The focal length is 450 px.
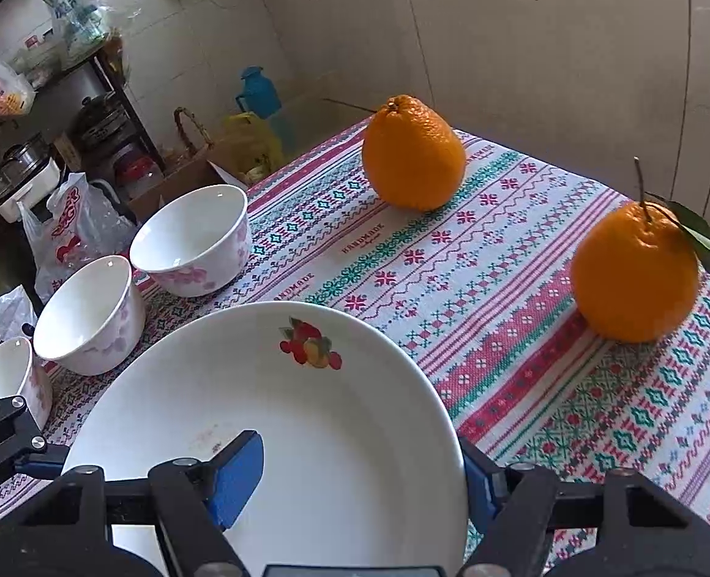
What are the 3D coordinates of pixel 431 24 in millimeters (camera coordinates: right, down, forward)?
(198, -699, 1044)

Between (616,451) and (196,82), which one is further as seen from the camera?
(196,82)

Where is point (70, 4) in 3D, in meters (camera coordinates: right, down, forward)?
(-0.755, -0.795, 0.875)

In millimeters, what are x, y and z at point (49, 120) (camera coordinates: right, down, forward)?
(-1087, -637, 1297)

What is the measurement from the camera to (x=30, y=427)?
0.178 metres

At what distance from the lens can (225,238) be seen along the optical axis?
319mm

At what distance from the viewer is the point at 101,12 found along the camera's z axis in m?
0.914

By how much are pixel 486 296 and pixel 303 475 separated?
0.178 metres

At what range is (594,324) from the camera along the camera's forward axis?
0.236 metres

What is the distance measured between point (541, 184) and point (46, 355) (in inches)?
16.34

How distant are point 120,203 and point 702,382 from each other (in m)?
1.530

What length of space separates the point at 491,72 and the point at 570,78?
0.746 feet

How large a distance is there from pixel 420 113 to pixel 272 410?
9.27 inches

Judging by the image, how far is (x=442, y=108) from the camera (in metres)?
1.242

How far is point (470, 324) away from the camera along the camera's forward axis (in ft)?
0.890

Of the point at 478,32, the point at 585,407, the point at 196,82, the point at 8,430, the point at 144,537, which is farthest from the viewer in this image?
the point at 196,82

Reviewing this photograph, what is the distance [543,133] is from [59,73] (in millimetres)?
1327

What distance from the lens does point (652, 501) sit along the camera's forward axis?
68 millimetres

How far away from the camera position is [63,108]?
131.2 centimetres

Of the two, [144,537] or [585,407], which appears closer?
[144,537]

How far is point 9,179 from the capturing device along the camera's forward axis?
3.429 feet

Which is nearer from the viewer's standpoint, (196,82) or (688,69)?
(688,69)

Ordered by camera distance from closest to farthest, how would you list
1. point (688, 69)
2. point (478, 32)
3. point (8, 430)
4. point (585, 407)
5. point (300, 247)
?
point (8, 430)
point (585, 407)
point (300, 247)
point (688, 69)
point (478, 32)
